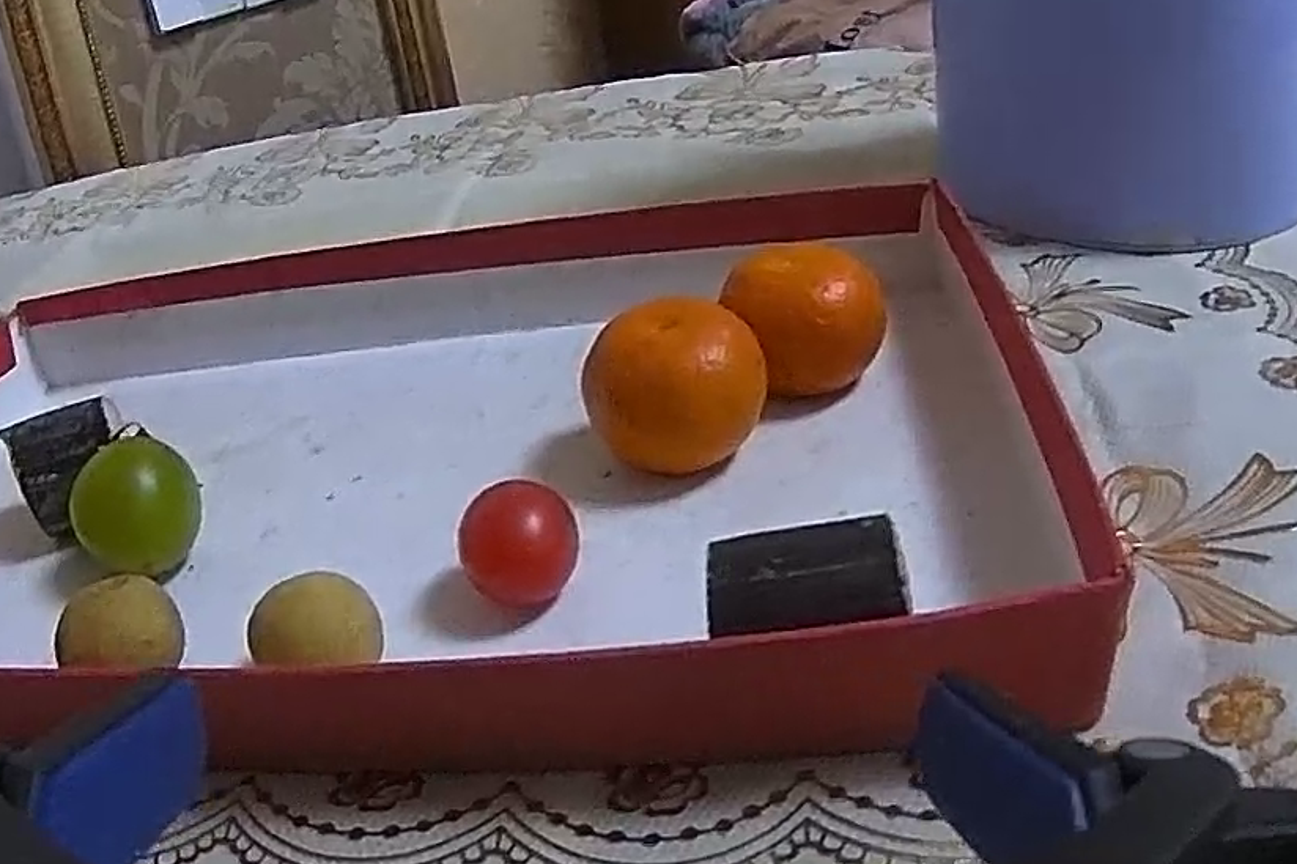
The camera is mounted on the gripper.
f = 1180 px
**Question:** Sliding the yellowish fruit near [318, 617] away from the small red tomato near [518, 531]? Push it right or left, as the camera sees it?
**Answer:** Left.

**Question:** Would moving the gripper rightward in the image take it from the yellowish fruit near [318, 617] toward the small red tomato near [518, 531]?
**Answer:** Yes.

